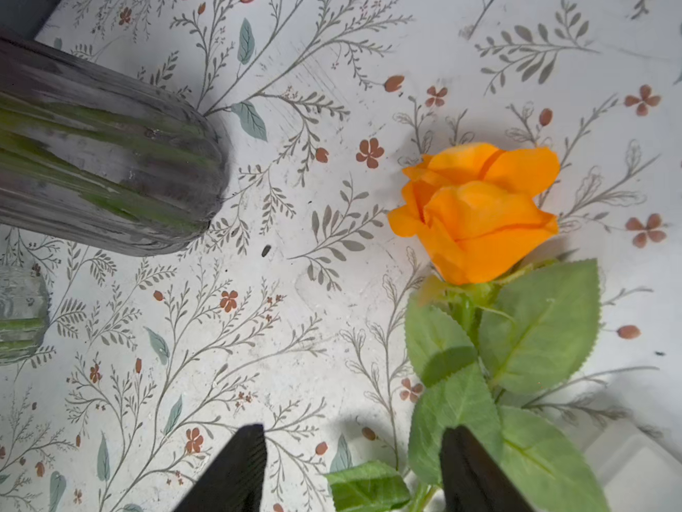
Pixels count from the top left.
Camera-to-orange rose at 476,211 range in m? ~0.135 meters
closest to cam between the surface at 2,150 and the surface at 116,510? The surface at 2,150
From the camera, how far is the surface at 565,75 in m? ~0.168 meters
